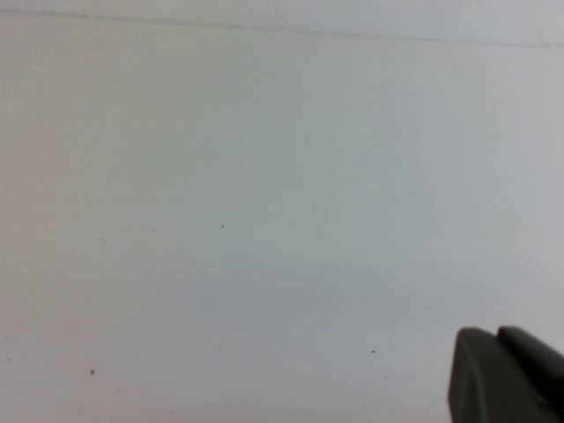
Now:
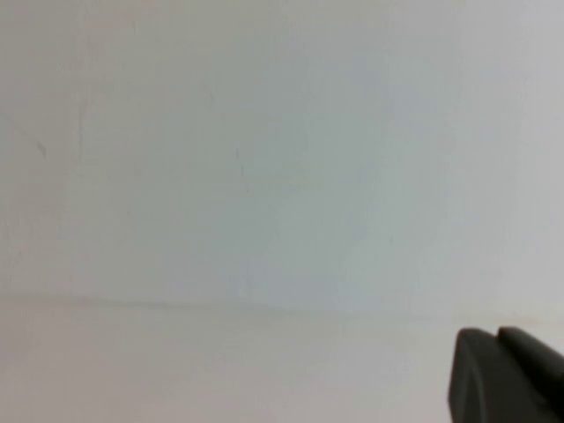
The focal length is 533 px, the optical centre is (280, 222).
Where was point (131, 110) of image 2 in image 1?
out of view
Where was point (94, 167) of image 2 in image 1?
out of view
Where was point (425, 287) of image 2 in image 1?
out of view
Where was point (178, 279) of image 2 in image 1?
out of view
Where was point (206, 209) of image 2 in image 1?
out of view
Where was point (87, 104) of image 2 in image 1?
out of view
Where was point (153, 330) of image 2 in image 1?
[165, 27]
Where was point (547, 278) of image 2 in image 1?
out of view
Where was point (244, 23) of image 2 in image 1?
out of view
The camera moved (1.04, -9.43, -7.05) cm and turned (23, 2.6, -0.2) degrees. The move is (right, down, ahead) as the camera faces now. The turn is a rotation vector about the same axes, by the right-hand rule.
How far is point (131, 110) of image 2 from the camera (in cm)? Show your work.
Same point in image 1: out of view, so can't triangulate
Depth by eye ≈ 54.4 cm
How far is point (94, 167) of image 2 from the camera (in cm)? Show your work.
Same point in image 1: out of view, so can't triangulate
Depth by eye ≈ 56.2 cm
